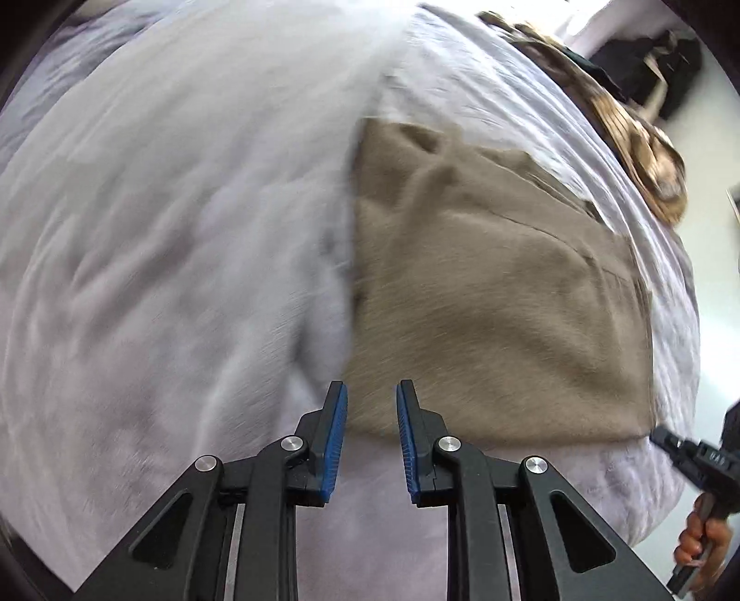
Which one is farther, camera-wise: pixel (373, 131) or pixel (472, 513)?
Pixel (373, 131).
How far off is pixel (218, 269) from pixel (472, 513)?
150 millimetres.
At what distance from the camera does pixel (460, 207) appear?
195 millimetres.
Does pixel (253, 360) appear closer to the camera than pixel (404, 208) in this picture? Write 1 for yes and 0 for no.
1
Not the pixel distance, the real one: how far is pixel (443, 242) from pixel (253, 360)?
137 millimetres.
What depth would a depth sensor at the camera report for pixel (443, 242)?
181 millimetres.
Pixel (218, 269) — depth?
134 millimetres.
